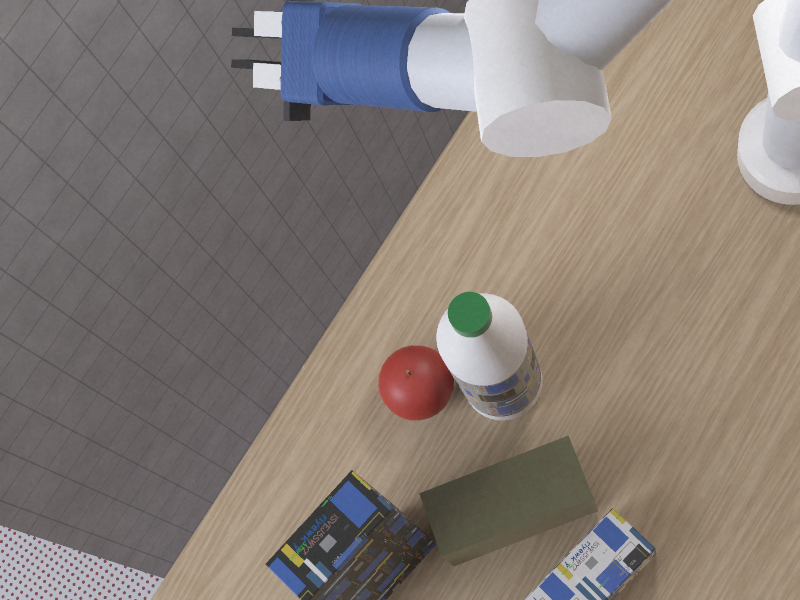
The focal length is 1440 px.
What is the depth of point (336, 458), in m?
1.21
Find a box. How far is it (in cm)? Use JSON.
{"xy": [351, 547], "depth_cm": 99.0}
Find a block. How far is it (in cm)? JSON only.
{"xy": [508, 502], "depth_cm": 110.6}
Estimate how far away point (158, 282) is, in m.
1.63
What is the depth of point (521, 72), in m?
0.73
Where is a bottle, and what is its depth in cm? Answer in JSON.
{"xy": [490, 355], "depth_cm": 103.9}
